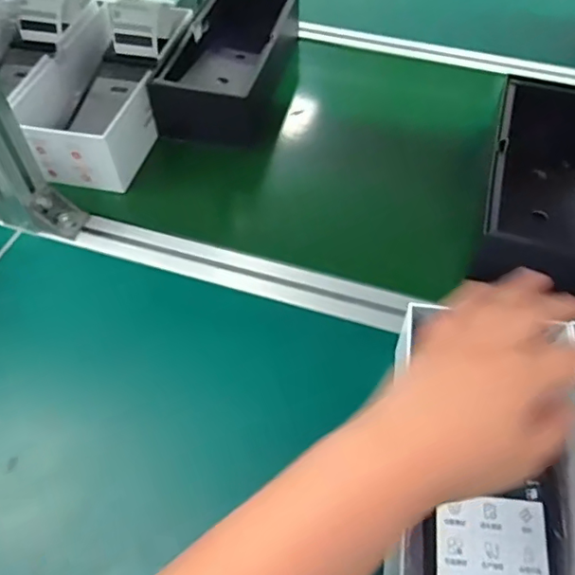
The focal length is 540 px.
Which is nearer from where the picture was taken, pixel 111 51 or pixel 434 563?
pixel 434 563

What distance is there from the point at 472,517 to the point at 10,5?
2.475 ft

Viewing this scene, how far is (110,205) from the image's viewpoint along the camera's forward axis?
59.1 centimetres

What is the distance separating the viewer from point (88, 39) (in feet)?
2.236

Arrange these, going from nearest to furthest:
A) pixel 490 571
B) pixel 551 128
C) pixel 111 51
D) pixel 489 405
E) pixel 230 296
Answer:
pixel 489 405
pixel 490 571
pixel 230 296
pixel 551 128
pixel 111 51

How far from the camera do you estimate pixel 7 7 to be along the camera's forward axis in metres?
0.677

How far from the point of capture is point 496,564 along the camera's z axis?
33.6cm

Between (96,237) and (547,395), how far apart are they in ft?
1.432

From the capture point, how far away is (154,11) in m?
0.633

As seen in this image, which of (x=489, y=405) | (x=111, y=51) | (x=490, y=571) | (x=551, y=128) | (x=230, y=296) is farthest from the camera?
(x=111, y=51)

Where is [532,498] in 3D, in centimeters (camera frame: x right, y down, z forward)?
(15.9, 13.7, 35.1)

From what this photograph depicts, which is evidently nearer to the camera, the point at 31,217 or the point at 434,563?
the point at 434,563

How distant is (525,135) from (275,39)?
1.017 ft

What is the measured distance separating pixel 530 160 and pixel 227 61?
39.3 cm

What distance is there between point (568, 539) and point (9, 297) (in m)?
0.488

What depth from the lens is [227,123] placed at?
602mm

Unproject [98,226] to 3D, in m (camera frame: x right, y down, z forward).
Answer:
(-0.193, -0.062, 0.557)

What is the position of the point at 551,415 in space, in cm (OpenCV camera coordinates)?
(13.9, 6.7, 28.4)

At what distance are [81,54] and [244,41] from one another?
21.1 centimetres

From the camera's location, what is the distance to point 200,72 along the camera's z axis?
0.681 metres

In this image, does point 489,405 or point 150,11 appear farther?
point 150,11

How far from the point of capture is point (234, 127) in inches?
23.83

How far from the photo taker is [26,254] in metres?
0.530
